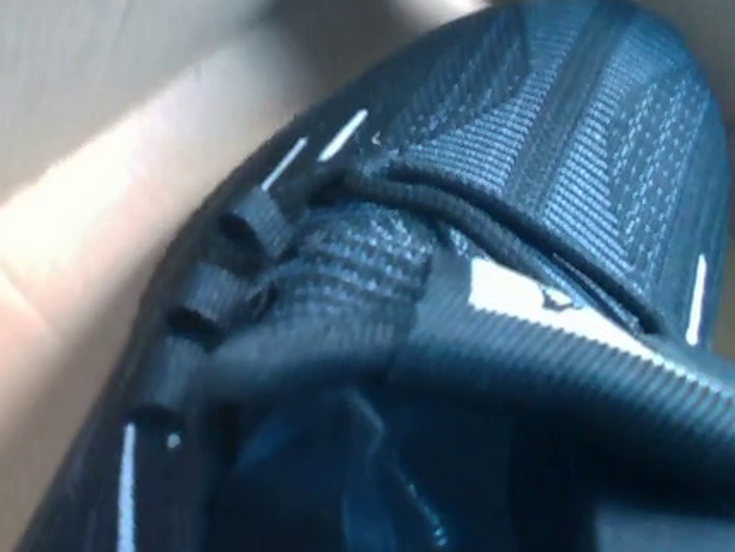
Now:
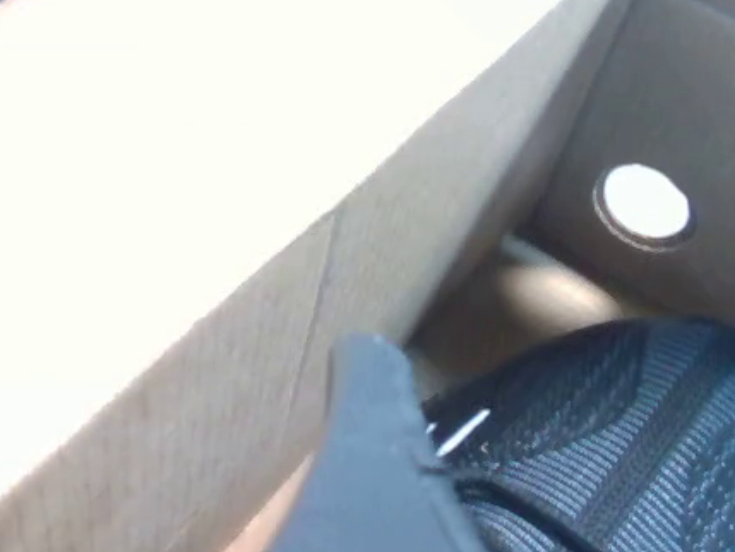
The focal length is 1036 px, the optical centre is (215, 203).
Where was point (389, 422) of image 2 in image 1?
on the gripper
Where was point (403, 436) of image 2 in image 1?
on the gripper
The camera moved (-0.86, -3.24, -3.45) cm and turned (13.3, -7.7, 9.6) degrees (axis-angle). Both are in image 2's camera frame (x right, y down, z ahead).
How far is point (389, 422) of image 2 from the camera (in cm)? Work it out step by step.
Same point in image 1: it moves with the camera, so can't triangulate
Estimated depth: about 8.9 cm
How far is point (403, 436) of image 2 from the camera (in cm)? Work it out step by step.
Same point in image 1: it moves with the camera, so can't triangulate
Estimated depth: about 8.7 cm
